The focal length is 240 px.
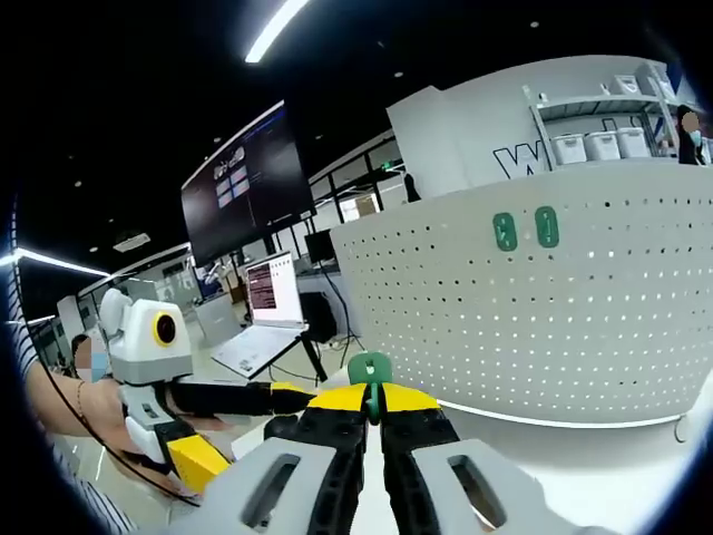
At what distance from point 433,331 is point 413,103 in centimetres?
298.4

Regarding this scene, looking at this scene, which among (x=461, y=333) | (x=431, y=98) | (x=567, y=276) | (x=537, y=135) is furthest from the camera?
(x=431, y=98)

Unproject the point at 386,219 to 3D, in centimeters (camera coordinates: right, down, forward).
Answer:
(2.3, -8.3, 35.0)

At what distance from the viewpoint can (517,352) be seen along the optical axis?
266 mm

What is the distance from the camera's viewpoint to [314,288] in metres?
2.861

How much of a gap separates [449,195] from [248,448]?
61.0cm

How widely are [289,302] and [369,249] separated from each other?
0.434 m

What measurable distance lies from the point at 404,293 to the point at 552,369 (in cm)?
25.9

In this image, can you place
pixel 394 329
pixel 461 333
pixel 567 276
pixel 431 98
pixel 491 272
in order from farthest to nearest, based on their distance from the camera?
1. pixel 431 98
2. pixel 394 329
3. pixel 461 333
4. pixel 491 272
5. pixel 567 276

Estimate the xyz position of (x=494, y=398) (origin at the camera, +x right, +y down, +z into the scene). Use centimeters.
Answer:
(20.4, 20.5, 31.2)

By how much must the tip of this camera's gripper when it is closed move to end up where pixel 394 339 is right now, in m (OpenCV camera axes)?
(0.034, 0.068, 0.304)

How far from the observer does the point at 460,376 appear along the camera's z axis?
349 mm

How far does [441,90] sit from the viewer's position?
84.64 inches

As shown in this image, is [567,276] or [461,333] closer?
[567,276]

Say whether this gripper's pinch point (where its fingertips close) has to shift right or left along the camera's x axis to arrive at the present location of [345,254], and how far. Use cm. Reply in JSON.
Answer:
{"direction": "left", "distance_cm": 5.8}

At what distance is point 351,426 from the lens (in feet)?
0.217

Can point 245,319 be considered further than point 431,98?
Yes

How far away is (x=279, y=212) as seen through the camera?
1.868ft

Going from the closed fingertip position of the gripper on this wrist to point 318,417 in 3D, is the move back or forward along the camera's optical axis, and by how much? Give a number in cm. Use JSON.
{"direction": "back", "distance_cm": 5.8}

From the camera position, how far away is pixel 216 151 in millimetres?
581

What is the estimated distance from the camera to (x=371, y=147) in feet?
11.769

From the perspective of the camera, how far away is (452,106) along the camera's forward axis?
2146 mm

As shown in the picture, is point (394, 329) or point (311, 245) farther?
point (311, 245)

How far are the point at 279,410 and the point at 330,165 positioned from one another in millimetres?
4866

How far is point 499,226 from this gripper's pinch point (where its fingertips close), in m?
0.206

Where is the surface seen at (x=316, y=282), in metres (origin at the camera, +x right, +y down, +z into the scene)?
(-0.652, 0.102, 2.816)

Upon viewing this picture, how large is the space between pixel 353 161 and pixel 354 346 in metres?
3.212
